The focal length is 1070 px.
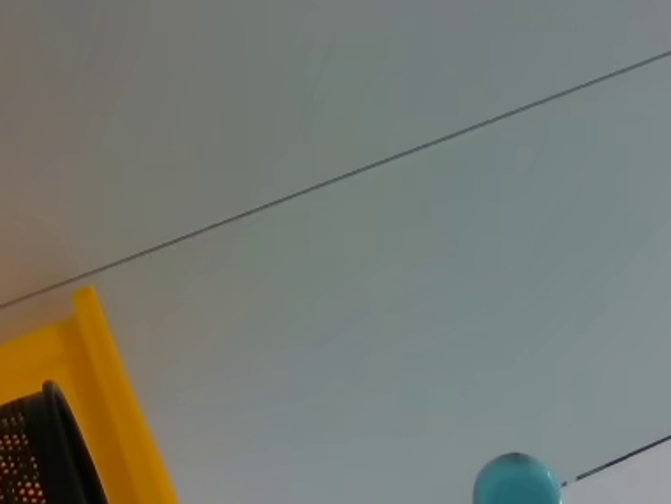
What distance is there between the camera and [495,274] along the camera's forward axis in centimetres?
65.5

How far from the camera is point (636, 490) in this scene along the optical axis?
0.864 meters

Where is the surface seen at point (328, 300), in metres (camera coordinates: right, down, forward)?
(-0.004, 0.028, 0.608)

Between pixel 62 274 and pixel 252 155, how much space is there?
109 millimetres

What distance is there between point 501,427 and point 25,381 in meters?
0.411

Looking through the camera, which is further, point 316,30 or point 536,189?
point 536,189

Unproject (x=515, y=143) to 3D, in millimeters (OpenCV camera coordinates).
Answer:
(97, -59, 585)

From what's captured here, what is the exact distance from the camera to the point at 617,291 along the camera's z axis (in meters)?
0.721

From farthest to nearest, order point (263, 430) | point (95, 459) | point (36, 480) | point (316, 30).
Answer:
point (263, 430), point (316, 30), point (95, 459), point (36, 480)

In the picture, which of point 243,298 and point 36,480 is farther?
point 243,298

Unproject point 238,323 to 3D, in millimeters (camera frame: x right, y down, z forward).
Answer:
(-54, 40, 591)

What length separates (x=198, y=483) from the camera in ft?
2.216

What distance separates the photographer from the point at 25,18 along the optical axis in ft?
1.377

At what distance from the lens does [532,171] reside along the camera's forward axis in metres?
0.607

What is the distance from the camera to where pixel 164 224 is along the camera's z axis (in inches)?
20.50

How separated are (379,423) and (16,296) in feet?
0.935

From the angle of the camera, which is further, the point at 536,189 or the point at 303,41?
the point at 536,189

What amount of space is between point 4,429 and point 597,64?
39.2cm

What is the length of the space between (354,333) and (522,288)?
0.114 m

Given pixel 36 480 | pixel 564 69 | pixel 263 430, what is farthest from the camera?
pixel 263 430

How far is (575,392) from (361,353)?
0.206m

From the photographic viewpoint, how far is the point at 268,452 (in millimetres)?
683

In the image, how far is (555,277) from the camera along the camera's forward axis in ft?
2.241
